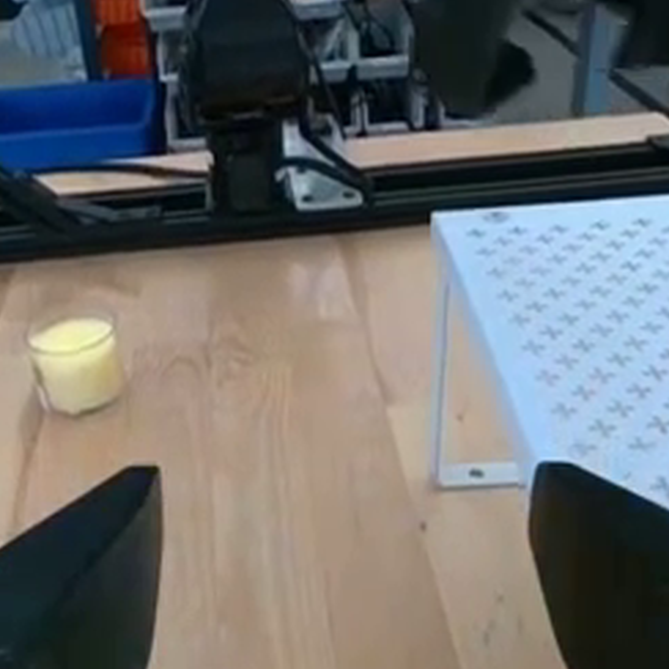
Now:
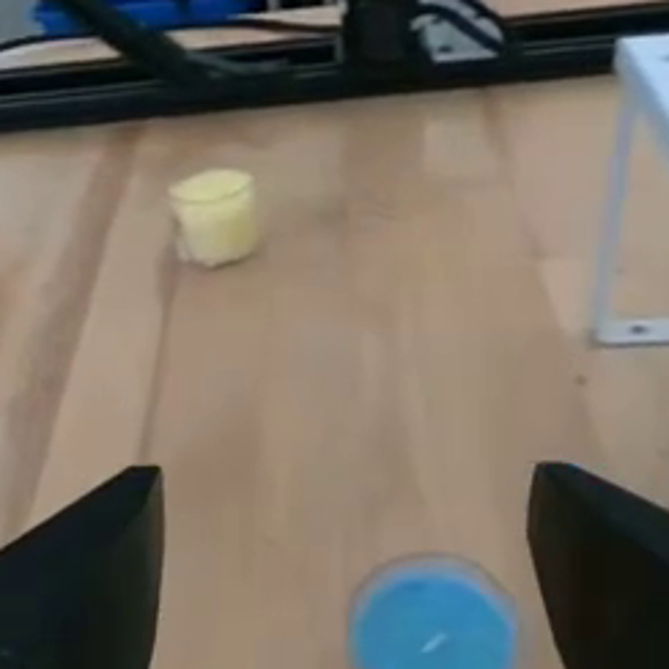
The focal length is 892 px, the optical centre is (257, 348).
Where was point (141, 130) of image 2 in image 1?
[13, 273]
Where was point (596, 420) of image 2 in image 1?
[434, 565]
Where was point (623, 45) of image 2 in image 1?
[435, 219]
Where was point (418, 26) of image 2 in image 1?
[282, 176]
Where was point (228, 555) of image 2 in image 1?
out of view
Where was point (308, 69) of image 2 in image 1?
[178, 216]
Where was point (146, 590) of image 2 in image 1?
on the gripper
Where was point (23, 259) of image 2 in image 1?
out of view
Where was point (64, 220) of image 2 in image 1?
out of view
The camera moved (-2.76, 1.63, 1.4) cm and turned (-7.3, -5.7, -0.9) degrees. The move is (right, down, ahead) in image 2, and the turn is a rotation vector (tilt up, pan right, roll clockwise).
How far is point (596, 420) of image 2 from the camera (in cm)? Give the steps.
Match in image 1: (434, 565)
Lens distortion: small
Without the rotation = (434, 565) rotated by (7.3, 5.7, 0.9) degrees = (521, 455)
Shift in x = 521 - 596 = -75 px
Pixels from centre = 521 - 257 = 264 px
Depth = (focal length * move right - pixels from centre * move ahead) / shift = (892 * (-2.76) - 264 * 1.4) / (-75) = (-2461.92 - 369.6) / (-75) = -2831.52 / (-75) = 37.8 cm
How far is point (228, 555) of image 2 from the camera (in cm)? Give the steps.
Match in image 1: out of view, so can't triangulate
Estimated depth: about 34.0 cm
